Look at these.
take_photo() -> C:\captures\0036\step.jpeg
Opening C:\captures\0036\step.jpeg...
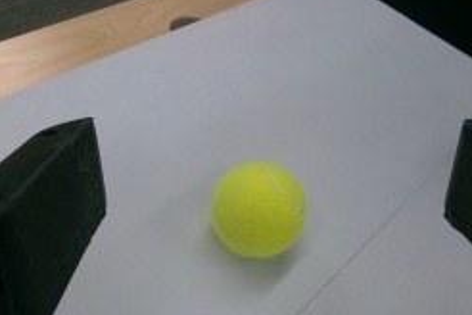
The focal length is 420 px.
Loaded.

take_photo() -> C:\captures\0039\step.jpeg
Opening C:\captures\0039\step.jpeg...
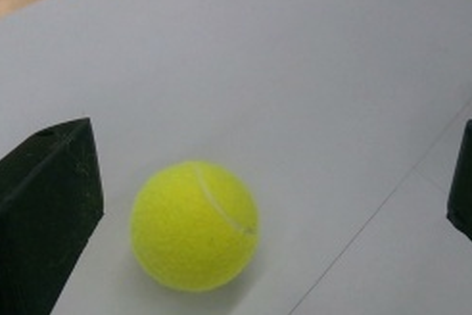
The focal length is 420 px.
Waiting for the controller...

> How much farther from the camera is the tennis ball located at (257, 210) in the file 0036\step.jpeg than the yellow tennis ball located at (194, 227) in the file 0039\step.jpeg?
76 millimeters
